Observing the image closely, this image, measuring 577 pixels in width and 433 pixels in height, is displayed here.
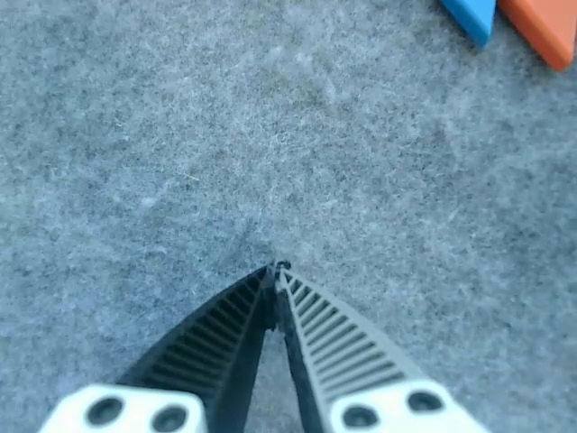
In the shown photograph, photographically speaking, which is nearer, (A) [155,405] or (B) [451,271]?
(A) [155,405]

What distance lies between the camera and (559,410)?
0.123 meters

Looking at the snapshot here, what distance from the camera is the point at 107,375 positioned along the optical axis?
13.3 centimetres

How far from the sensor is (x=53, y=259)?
0.137m

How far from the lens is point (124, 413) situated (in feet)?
0.226

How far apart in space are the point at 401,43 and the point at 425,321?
9.1 cm

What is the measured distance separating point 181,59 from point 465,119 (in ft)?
0.318

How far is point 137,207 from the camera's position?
0.449 ft

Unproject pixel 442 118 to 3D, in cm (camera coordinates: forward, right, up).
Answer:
(13.3, 5.0, 3.2)

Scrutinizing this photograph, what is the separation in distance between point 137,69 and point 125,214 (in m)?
0.050

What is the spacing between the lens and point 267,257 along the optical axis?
13.3 centimetres

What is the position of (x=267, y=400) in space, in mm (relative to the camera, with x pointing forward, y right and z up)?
(126, -7, -56)

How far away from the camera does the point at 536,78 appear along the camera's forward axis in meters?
0.132

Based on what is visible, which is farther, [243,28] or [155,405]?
[243,28]

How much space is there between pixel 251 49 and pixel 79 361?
11.8 cm

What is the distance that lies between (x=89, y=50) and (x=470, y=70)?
0.425 ft

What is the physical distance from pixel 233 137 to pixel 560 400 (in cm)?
13.1

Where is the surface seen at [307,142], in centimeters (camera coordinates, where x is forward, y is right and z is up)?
(13.5, 0.6, 2.5)

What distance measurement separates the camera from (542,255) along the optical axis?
12.7cm

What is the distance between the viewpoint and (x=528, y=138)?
0.130 meters
